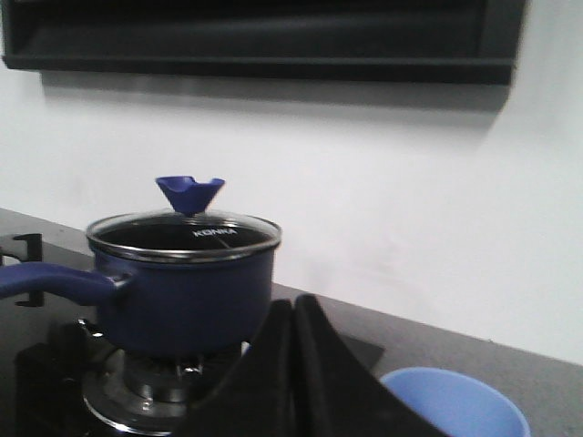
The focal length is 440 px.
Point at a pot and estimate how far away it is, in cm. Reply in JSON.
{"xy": [178, 284], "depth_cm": 34.0}
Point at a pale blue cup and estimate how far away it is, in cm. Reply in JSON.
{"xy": [456, 402], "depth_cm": 29.9}
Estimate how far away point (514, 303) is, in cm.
53.3
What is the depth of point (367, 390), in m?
0.07
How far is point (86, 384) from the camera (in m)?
0.40
